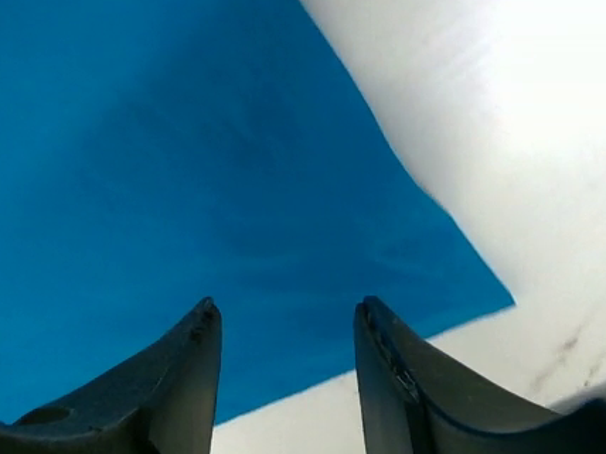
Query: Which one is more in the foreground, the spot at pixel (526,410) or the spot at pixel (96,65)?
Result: spot at pixel (526,410)
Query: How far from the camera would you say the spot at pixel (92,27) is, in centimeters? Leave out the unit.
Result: 18
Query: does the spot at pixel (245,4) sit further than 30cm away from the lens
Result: No
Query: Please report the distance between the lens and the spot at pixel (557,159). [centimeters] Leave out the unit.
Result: 19
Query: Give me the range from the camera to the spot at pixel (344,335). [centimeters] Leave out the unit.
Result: 24
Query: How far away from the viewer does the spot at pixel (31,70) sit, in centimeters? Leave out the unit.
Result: 19
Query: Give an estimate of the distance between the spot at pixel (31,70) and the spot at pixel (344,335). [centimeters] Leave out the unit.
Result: 16
